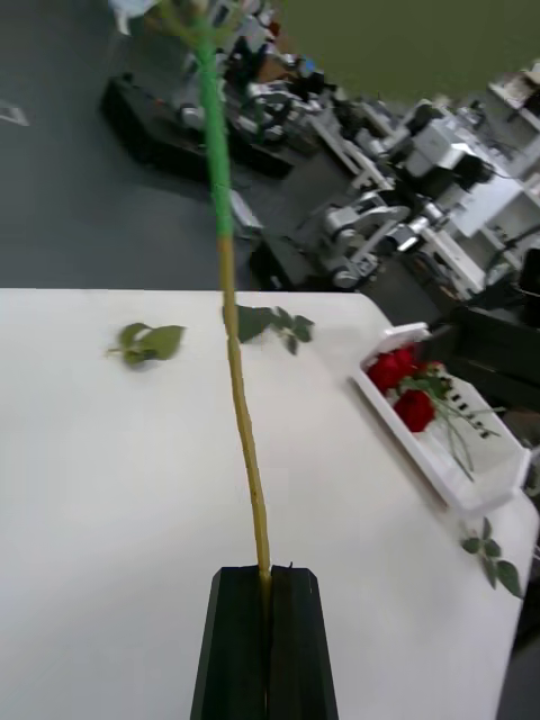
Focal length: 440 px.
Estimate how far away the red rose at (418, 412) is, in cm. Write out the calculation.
Actual span ≈ 7.2 cm
Opposite edges: (404, 394), (428, 424)
Span in the image = √((428 − 404)² + (424 − 394)²) = 38 px
Depth = focal length × actual span / span in the image = 440 × 7.2 / 38 = 83.4 cm
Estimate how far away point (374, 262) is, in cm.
220.0
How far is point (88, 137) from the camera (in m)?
2.488
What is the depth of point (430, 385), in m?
0.925
